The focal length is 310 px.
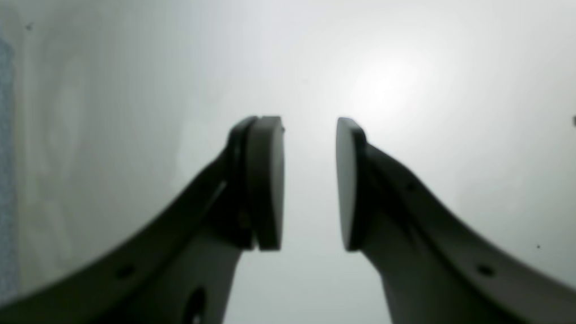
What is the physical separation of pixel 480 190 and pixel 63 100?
0.421 meters

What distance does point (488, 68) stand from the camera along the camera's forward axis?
0.385 metres

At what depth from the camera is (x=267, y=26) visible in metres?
0.304

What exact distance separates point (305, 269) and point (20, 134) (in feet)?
0.804

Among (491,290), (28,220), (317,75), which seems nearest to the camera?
(491,290)

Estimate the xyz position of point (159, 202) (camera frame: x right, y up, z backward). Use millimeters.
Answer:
(-102, -33, -256)

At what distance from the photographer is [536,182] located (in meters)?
0.383

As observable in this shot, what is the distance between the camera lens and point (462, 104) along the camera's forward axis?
0.364 m

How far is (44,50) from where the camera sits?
0.245 m

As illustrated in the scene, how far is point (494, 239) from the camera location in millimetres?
351

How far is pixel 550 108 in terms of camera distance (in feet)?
1.341

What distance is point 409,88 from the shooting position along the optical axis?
344 millimetres

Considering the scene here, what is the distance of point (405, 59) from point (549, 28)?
279 mm

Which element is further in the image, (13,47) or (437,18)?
(437,18)

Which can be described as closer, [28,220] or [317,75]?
[28,220]

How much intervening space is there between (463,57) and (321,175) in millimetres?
247

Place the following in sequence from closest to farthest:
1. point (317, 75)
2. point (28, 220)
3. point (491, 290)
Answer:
1. point (491, 290)
2. point (28, 220)
3. point (317, 75)

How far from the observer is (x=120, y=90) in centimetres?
25.8

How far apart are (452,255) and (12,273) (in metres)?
0.274

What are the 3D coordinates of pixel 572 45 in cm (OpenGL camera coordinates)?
(43.7, 17.9, -44.3)

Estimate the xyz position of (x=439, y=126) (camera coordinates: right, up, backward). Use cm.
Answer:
(17.6, 4.1, -34.9)

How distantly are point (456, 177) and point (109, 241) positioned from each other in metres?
0.347
